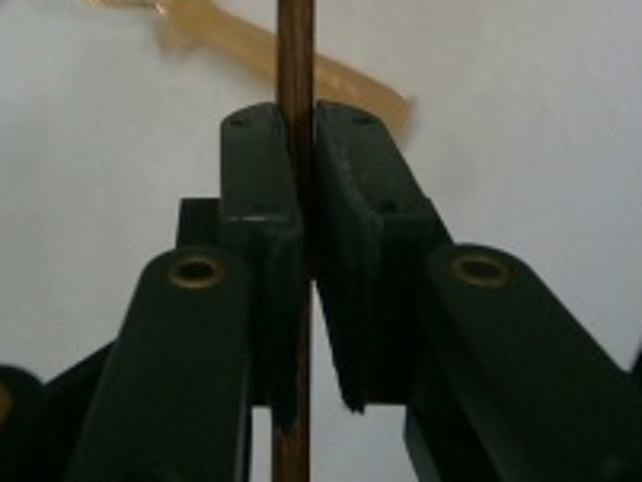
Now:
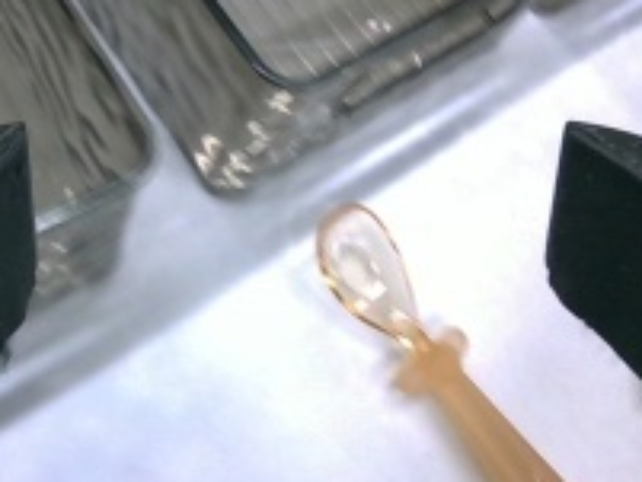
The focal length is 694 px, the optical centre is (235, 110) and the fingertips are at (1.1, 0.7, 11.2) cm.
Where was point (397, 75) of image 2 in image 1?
out of view
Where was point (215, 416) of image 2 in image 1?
[4, 143]
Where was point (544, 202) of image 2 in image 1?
out of view
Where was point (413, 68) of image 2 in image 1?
out of view
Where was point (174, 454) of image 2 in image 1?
out of view
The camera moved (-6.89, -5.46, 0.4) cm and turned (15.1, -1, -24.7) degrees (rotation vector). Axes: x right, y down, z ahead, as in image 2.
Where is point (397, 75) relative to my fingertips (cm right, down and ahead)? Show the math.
Same point in image 1: out of view, so can't triangulate
Depth ≈ 22.6 cm
Right of the camera = (x - centre x) × depth / focal length = (397 - 235) × 22.6 / 694 = 5.3 cm
Down from the camera = (y - centre y) × depth / focal length = (75 - 110) × 22.6 / 694 = -1.1 cm
Offset = (right, down, depth) - fingertips = (5.3, -1.1, 22.6) - (1.1, 0.7, 11.2) = (4.2, -1.8, 11.4) cm
Between the fingers? no
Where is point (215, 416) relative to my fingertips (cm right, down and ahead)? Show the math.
Same point in image 1: (4, 143)
Lens distortion: small
Without the rotation = (4, 143) rotated by (-15.1, 1, 24.7) degrees = (-21, 224)
Disparity in x = -21 - 215 = -236 px
Pixels from centre = -21 - 235 = -256 px
Depth = (focal length × move right - pixels from centre × move ahead) / disparity = (694 × (-6.89) - (-256) × 0.4) / (-236) = (-4781.66 - (-102.4)) / (-236) = -4679.26 / (-236) = 19.8 cm
Right of the camera = (x - centre x) × depth / focal length = (215 - 235) × 19.8 / 694 = -0.6 cm
Down from the camera = (y - centre y) × depth / focal length = (416 - 110) × 19.8 / 694 = 8.7 cm
Offset = (right, down, depth) - fingertips = (-0.6, 8.7, 19.8) - (1.1, 0.7, 11.2) = (-1.7, 8.0, 8.6) cm
Between the fingers? no
